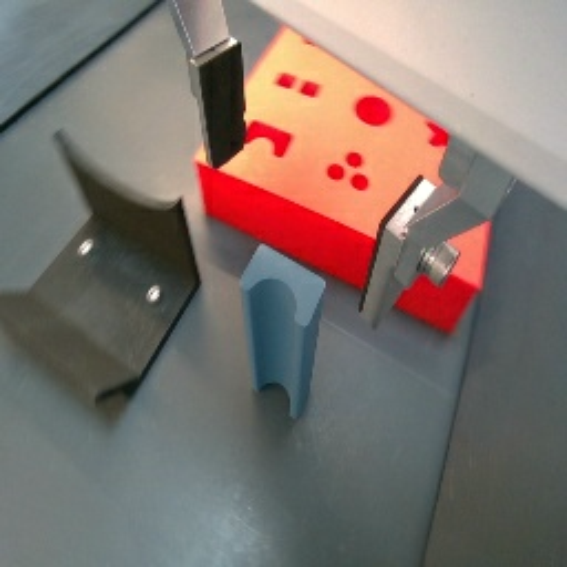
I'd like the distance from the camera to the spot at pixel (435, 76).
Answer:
68 mm
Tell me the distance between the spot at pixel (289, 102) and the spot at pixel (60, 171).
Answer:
239 mm
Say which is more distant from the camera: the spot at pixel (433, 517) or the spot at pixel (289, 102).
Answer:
the spot at pixel (289, 102)
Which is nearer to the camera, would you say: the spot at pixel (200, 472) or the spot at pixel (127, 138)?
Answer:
the spot at pixel (200, 472)
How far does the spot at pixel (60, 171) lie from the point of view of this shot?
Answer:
353 mm
